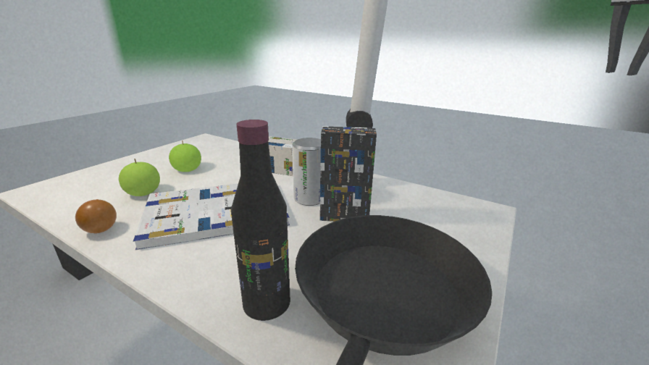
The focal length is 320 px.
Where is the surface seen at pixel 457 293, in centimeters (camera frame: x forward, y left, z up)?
(42.0, -17.4, -14.6)

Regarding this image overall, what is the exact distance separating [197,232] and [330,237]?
21.8cm

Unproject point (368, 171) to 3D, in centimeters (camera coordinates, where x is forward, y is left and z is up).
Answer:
(53.5, -7.3, 1.8)

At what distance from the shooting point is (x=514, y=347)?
112.4 cm

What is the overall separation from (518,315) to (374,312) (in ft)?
3.842

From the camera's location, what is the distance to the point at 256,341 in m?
0.355

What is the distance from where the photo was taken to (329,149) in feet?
1.721

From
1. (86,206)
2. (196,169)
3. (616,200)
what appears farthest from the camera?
(616,200)

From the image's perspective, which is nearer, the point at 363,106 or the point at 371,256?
the point at 371,256

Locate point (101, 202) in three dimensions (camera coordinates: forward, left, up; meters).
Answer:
(0.525, 0.366, -0.033)

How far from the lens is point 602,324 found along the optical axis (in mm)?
1223

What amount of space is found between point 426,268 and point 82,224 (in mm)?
537

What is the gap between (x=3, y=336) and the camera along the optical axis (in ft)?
3.718

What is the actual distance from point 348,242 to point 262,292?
179 mm

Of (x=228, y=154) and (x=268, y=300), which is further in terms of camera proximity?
(x=228, y=154)

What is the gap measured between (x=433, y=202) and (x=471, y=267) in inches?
9.75

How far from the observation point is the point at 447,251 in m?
0.462

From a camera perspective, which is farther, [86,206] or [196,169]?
[196,169]

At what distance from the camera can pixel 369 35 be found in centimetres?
57.4

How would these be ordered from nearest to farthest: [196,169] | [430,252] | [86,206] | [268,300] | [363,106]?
[268,300]
[430,252]
[86,206]
[363,106]
[196,169]

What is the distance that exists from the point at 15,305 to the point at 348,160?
1.543 m

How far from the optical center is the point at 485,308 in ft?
1.131

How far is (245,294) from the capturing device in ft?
1.223
